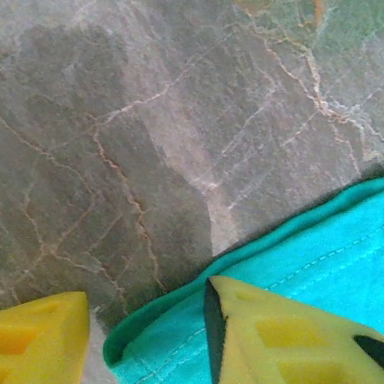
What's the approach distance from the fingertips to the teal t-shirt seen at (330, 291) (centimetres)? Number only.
1.2
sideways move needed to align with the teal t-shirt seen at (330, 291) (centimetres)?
right 5.5
